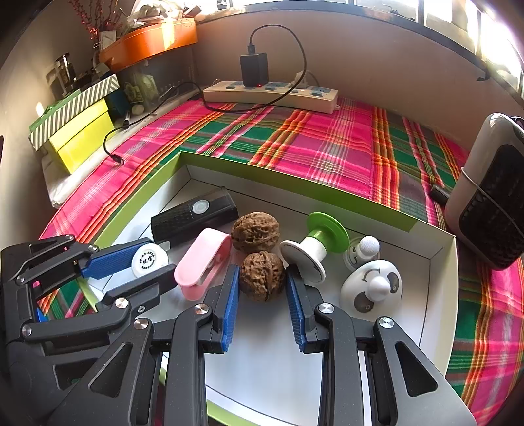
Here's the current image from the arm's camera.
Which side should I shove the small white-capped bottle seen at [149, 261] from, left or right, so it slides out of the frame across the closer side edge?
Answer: right
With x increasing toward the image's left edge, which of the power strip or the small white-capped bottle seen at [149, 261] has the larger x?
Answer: the small white-capped bottle
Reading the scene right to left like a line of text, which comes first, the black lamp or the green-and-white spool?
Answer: the green-and-white spool
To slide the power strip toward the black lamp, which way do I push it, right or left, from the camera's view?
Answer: left
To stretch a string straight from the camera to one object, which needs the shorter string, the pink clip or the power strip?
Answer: the pink clip
